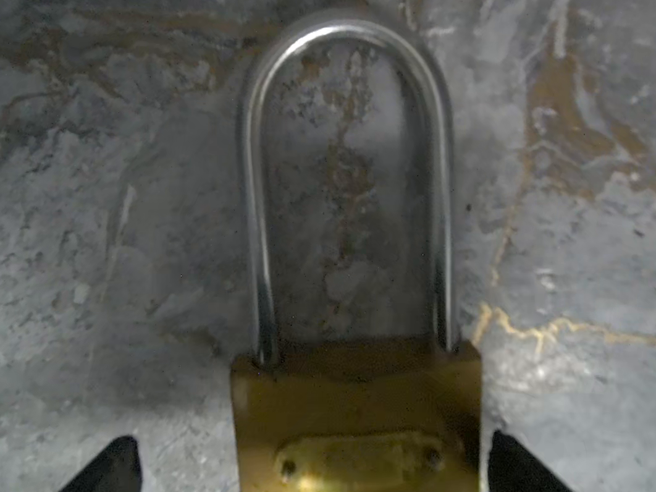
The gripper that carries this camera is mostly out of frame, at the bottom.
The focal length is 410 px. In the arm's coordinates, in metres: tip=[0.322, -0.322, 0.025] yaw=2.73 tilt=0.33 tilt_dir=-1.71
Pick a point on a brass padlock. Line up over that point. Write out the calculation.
Brass padlock: at (356, 457)
Where the gripper would land: (313, 465)
Gap right in the picture ≈ 0.009 m
Gap up in the picture ≈ 0.004 m
Picture right, in the arm's axes = (cos(yaw), sin(yaw)) = (cos(2.73), sin(2.73)) = (-0.916, 0.400)
Picture up, in the arm's axes = (-sin(yaw), cos(yaw)) = (-0.400, -0.916)
Move = gap right × picture right + gap up × picture up = 0.009 × (-0.916, 0.400) + 0.004 × (-0.400, -0.916) = (-0.010, 0.000) m
Goal = tip + move = (0.322, -0.322) + (-0.010, 0.000) = (0.312, -0.322) m
Length of the move = √((-0.010)² + 0.000²) = 0.010 m
Lined up before the move (within 0.02 m)? 0.010 < 0.02, so yes
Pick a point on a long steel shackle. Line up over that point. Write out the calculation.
Long steel shackle: at (256, 200)
Where the gripper would land: (313, 465)
Gap right in the picture ≈ -0.015 m
Gap up in the picture ≈ 0.056 m
Picture right, in the arm's axes = (cos(yaw), sin(yaw)) = (cos(2.73), sin(2.73)) = (-0.916, 0.400)
Picture up, in the arm's axes = (-sin(yaw), cos(yaw)) = (-0.400, -0.916)
Move = gap right × picture right + gap up × picture up = -0.015 × (-0.916, 0.400) + 0.056 × (-0.400, -0.916) = (-0.009, -0.057) m
Goal = tip + move = (0.322, -0.322) + (-0.009, -0.057) = (0.313, -0.379) m
Length of the move = √((-0.009)² + (-0.057)²) = 0.058 m
Lined up before the move (within 0.02 m)? 0.058 ≥ 0.02, so no
